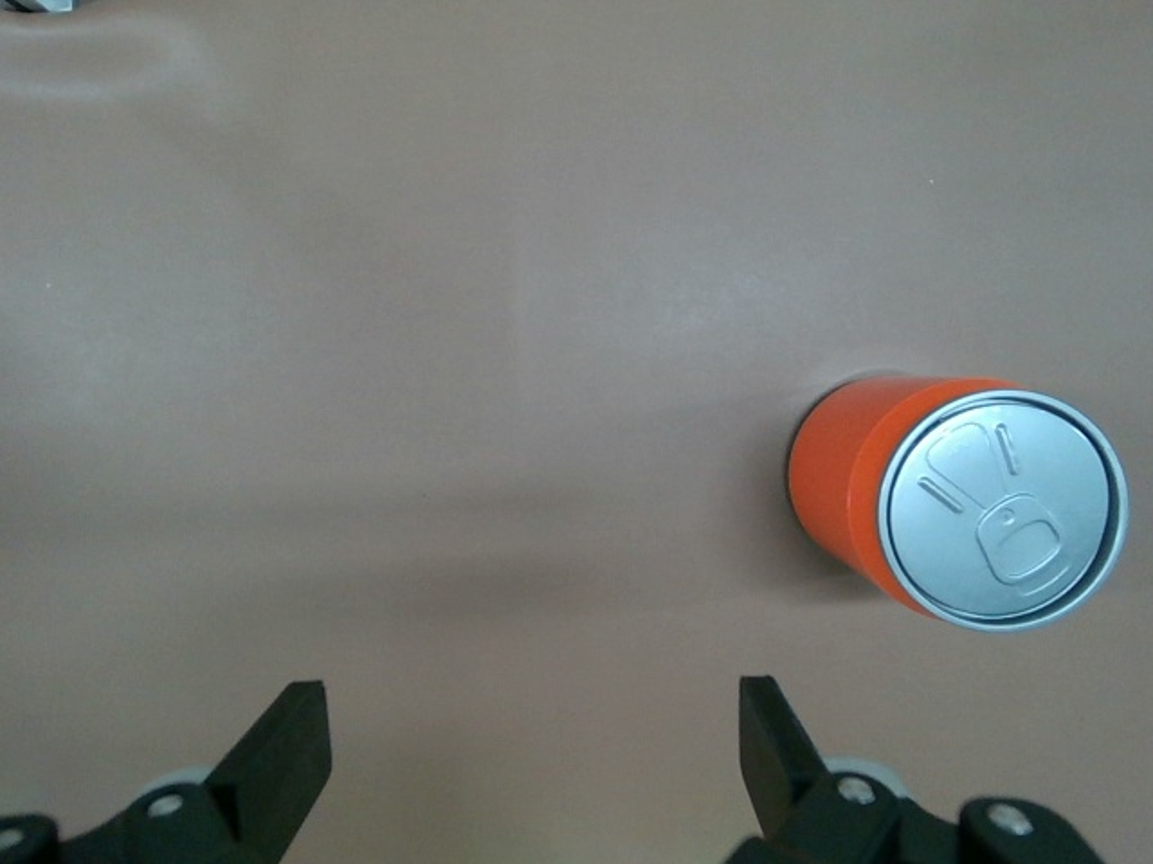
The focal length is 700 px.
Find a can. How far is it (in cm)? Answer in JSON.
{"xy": [970, 494], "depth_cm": 46.2}
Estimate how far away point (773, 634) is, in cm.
68.3
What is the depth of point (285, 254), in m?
0.67
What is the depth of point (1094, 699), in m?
0.68
